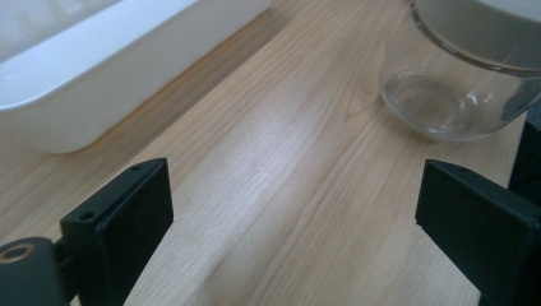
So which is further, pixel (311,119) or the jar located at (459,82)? pixel (311,119)
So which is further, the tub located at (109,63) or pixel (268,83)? pixel (268,83)
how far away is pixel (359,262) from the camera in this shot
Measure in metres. 0.138
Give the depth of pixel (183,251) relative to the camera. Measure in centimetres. 13.9
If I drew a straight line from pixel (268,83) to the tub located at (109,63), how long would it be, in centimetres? 10.2
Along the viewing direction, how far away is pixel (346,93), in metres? 0.199
